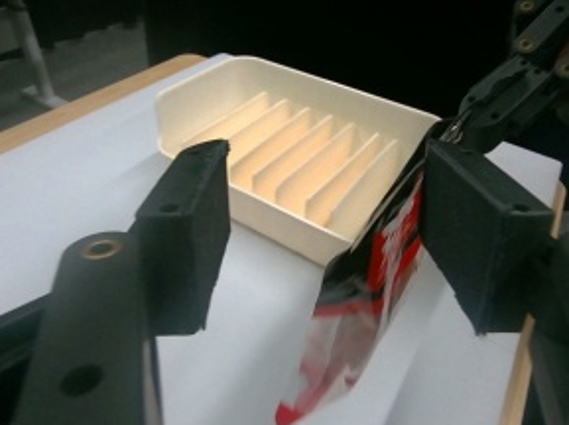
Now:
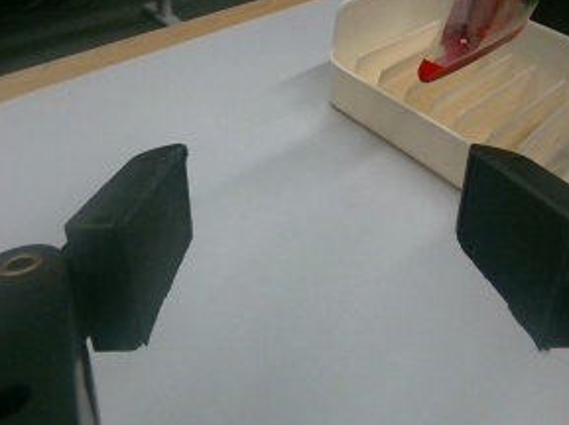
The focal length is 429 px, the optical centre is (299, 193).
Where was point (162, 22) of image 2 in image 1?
[46, 105]
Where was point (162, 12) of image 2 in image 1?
[43, 95]
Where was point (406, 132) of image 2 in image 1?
[240, 207]
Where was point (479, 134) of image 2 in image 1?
[311, 195]
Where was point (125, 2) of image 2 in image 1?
[1, 90]
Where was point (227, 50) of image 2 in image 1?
[68, 147]
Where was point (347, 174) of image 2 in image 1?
hidden
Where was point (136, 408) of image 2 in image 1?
out of view
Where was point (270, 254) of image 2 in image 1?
hidden
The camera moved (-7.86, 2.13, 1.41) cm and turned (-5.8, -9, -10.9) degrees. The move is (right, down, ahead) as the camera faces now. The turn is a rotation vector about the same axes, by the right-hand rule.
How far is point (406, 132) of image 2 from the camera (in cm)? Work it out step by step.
Match in image 1: (240, 207)
Lens distortion: small
Without the rotation = (240, 207) rotated by (5.8, 9, 10.9) degrees = (310, 159)
Shift in x = 310 - 406 = -96 px
Pixels from centre = 310 - 299 = 11 px
Depth = (focal length * move right - pixels from centre * move ahead) / shift = (429 * (-7.86) - 11 * 1.41) / (-96) = (-3371.94 - 15.51) / (-96) = -3387.45 / (-96) = 35.3 cm
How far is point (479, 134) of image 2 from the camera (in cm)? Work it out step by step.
Match in image 1: (311, 195)
Lens distortion: small
Without the rotation = (311, 195) rotated by (5.8, 9, 10.9) degrees = (383, 160)
Shift in x = 383 - 479 = -96 px
Pixels from centre = 383 - 299 = 84 px
Depth = (focal length * move right - pixels from centre * move ahead) / shift = (429 * (-7.86) - 84 * 1.41) / (-96) = (-3371.94 - 118.44) / (-96) = -3490.38 / (-96) = 36.4 cm
